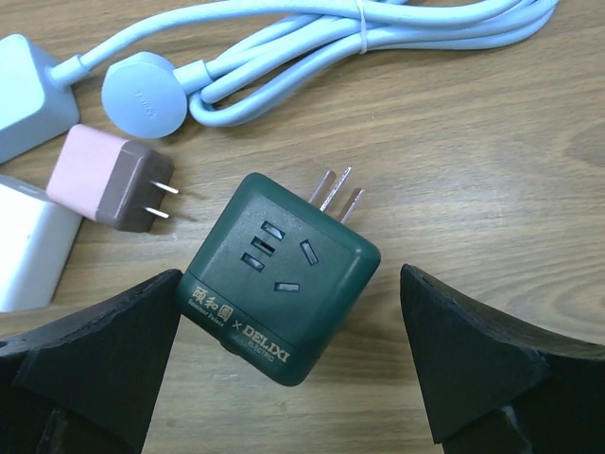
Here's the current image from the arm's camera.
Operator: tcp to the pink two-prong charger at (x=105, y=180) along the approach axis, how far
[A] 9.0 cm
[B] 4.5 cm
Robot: [B]
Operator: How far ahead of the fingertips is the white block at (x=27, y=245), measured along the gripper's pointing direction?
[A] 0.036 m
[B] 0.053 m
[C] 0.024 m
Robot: [C]
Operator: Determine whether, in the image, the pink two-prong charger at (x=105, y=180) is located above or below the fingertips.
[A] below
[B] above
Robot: [B]
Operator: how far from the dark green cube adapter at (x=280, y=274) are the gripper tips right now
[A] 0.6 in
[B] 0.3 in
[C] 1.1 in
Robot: [C]
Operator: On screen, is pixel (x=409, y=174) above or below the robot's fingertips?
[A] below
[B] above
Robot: [B]
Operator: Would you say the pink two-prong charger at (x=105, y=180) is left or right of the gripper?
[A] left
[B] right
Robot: [A]
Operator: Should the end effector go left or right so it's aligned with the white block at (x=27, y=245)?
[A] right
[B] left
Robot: [B]
